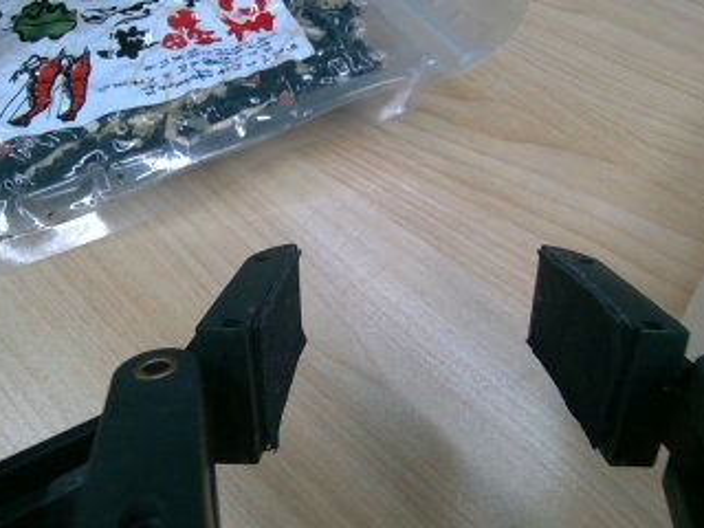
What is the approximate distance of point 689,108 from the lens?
0.210 m

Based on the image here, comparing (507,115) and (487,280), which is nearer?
(487,280)

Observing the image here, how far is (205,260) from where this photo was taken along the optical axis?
0.530ft

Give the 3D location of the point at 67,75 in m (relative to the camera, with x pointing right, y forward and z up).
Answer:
(-0.107, 0.185, 0.071)

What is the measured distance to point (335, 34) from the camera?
201 millimetres

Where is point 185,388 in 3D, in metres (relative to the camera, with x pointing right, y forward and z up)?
(-0.022, 0.064, -0.016)

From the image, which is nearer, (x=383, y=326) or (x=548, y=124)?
(x=383, y=326)

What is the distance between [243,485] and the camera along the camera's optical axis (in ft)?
0.414

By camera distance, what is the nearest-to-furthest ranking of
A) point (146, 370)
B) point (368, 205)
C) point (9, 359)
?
1. point (146, 370)
2. point (9, 359)
3. point (368, 205)

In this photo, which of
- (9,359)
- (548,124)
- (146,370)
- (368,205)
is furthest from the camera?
(548,124)

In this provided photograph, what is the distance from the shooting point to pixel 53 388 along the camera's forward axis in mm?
139

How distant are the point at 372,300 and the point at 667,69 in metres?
0.195

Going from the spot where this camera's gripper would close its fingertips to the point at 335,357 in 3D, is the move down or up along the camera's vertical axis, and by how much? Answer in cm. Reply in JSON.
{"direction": "down", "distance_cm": 2.2}

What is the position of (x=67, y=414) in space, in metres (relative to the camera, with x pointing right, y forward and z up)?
(-0.078, 0.135, -0.042)

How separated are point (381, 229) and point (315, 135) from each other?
53mm

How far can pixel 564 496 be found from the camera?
126 millimetres

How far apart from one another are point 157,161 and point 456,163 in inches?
4.33

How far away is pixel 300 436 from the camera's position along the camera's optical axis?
13.3 cm

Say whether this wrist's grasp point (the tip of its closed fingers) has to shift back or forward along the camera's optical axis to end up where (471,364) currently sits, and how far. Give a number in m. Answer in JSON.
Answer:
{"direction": "forward", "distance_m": 0.033}

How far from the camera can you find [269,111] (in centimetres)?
17.8

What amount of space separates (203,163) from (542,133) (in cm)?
13.9

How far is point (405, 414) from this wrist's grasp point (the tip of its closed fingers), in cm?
4.4

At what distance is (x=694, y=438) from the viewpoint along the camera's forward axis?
6.4 centimetres

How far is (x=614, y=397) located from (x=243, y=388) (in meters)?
0.058

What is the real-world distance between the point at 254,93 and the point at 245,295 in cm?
12.2

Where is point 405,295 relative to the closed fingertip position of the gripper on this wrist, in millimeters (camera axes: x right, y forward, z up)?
(3, 45, -4)

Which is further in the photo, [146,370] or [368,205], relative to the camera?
[368,205]
